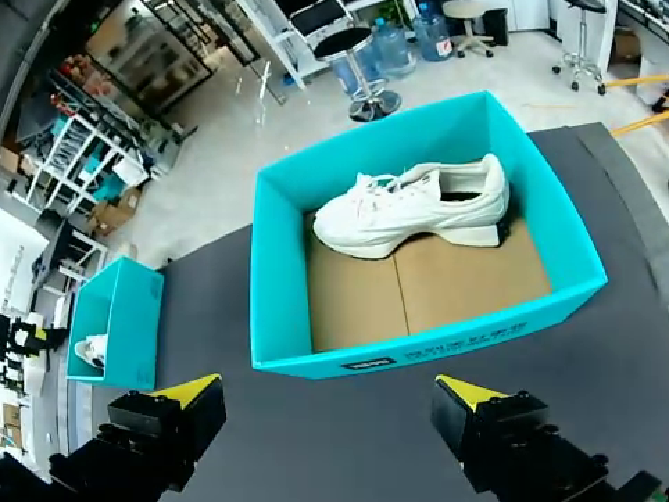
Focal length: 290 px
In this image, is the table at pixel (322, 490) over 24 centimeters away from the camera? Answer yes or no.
Yes
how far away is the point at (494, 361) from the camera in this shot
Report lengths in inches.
12.2 inches
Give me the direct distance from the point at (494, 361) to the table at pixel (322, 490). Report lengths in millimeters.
299 millimeters
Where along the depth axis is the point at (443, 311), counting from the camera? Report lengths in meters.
0.362 meters
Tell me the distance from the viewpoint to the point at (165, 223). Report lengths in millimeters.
2384 millimeters
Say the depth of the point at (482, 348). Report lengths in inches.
12.7 inches
